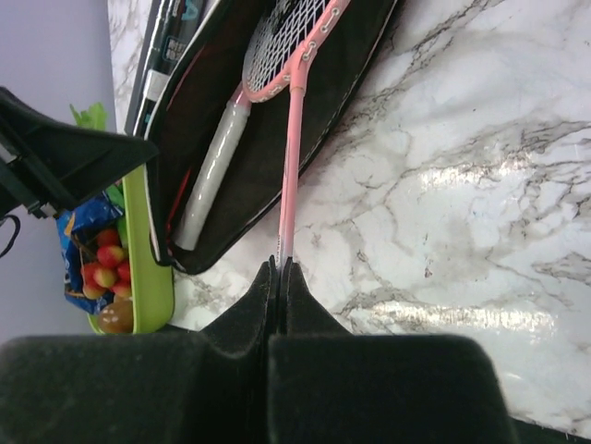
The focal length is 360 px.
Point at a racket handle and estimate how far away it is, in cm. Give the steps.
Position in the image: (228, 133)
Opposite edges: (201, 167), (223, 176)
Size in pixels = sqrt((223 - 201)**2 + (176 - 167)**2) = 24 px
True size ~ 2.2 cm
Depth = focal length * true size / size in pixels = 360 * 2.2 / 24 = 33.0 cm
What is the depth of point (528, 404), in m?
0.26
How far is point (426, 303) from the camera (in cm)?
31.5
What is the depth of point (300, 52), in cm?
20.1
